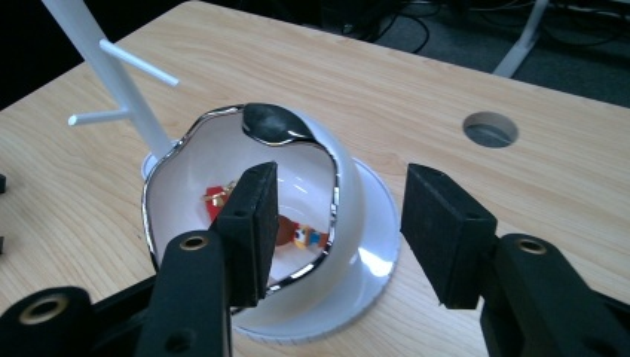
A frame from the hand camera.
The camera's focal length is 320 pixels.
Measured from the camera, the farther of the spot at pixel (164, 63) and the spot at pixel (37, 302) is the spot at pixel (164, 63).
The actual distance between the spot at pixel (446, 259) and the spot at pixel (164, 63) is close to 484 mm.
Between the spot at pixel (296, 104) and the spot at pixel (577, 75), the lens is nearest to the spot at pixel (296, 104).
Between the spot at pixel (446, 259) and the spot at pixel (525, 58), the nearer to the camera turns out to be the spot at pixel (446, 259).
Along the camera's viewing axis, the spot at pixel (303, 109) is 358 mm out.
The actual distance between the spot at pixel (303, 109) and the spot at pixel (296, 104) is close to 12 mm.
